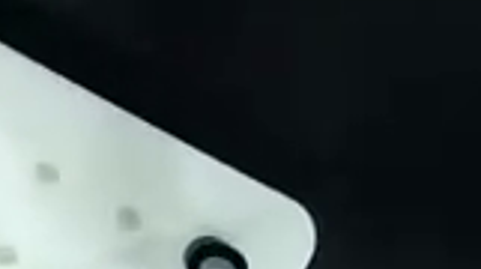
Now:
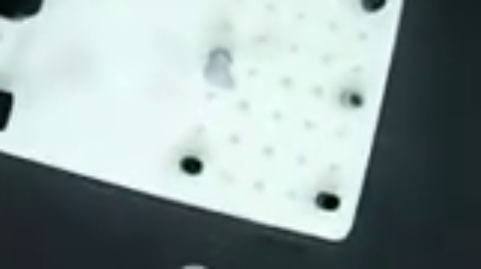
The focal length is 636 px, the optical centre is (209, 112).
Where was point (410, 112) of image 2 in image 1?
out of view
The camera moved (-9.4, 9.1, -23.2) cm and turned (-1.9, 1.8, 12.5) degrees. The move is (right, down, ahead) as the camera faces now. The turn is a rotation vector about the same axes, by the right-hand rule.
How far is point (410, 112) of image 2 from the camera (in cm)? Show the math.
In image 1: out of view, so can't triangulate
Depth by eye ≈ 37.4 cm
